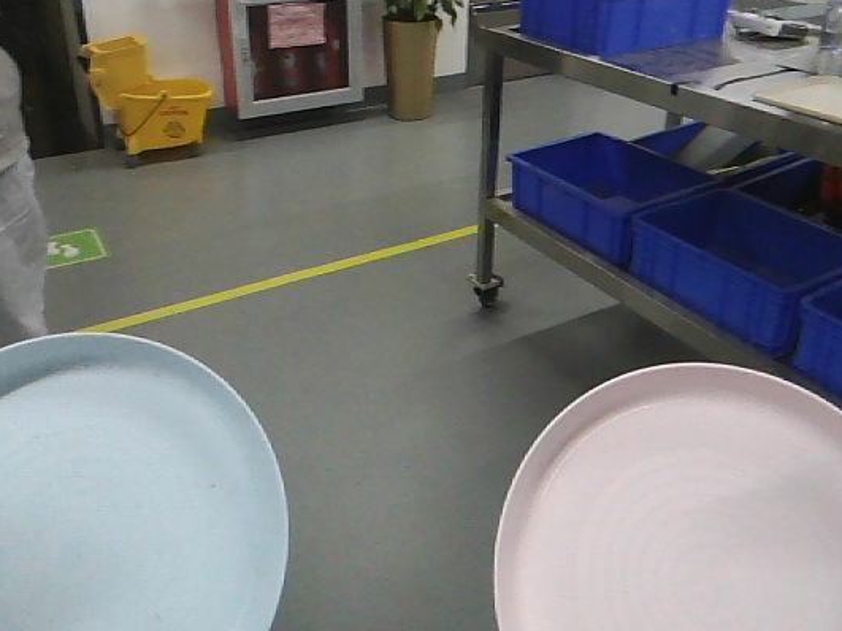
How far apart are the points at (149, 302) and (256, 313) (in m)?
0.433
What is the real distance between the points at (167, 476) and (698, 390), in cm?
25.2
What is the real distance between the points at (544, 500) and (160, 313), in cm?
233.3
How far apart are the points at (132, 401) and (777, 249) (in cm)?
182.5
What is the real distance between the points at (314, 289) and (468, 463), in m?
0.982
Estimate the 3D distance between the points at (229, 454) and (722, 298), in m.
1.526
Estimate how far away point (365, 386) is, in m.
2.121
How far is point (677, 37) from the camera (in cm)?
195.8
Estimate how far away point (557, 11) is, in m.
1.936
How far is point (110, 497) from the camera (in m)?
0.354
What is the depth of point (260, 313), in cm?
246.0
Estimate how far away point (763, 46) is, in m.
2.011
